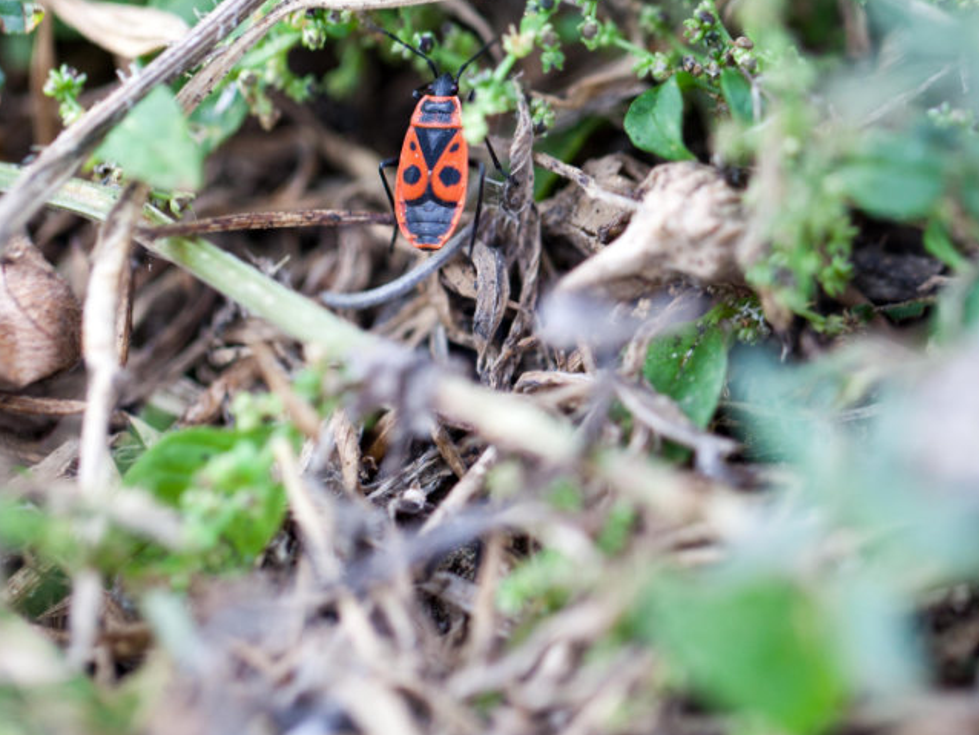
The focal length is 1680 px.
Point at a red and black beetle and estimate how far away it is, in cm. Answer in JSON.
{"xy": [431, 158], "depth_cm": 9.4}
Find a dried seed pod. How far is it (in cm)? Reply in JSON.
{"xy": [671, 237], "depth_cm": 7.9}
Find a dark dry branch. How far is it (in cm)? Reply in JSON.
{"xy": [171, 69], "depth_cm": 8.7}
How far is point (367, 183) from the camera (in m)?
0.103
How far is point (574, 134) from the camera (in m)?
0.096
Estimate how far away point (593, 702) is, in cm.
6.5
